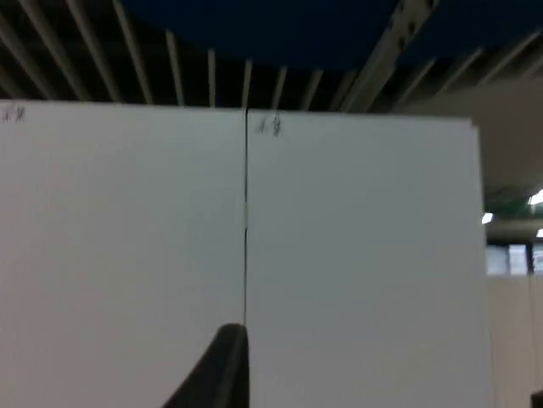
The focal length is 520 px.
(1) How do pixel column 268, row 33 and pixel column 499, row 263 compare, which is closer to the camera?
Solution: pixel column 268, row 33
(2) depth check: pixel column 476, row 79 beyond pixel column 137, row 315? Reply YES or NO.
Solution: YES
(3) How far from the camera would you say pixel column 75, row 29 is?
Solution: 2.75 m
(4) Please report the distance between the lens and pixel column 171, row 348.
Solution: 0.77 m
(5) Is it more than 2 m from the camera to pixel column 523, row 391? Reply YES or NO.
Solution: NO
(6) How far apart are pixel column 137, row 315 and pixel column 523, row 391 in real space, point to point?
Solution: 1.01 m
